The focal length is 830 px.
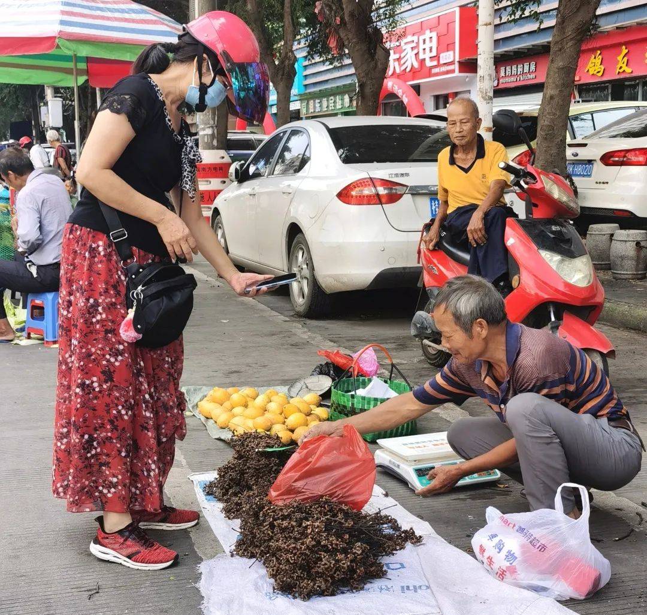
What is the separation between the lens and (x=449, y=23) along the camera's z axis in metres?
21.8

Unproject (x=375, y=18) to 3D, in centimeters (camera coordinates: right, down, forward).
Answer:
(101, -562, 1623)

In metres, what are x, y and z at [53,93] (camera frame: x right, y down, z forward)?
(-10.38, -8.20, 32.00)

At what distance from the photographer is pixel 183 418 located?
10.6 ft

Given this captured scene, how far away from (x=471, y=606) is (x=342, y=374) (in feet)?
7.40

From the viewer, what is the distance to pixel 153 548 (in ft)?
9.97

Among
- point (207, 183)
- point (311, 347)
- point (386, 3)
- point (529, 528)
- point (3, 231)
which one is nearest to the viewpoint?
point (529, 528)

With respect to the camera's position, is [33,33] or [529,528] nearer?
[529,528]

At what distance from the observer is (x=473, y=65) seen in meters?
21.9

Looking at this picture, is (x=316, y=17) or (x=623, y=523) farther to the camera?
(x=316, y=17)

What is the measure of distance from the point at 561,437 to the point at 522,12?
8272 millimetres

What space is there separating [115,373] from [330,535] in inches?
36.8

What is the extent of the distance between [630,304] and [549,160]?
1971mm

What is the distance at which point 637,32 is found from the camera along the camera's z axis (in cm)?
1656

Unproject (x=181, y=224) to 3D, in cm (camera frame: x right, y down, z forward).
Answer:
(-49, -29, 290)

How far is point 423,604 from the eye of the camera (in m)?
2.67

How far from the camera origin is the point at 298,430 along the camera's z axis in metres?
4.29

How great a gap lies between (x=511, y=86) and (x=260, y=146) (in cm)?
1419

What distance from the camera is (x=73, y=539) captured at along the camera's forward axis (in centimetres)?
327

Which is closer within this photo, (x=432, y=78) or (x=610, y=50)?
(x=610, y=50)

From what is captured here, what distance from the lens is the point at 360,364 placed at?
5.01m

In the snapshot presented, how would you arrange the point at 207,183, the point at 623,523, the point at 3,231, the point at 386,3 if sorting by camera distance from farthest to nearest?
the point at 386,3 > the point at 207,183 > the point at 3,231 > the point at 623,523

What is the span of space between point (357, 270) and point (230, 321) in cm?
154
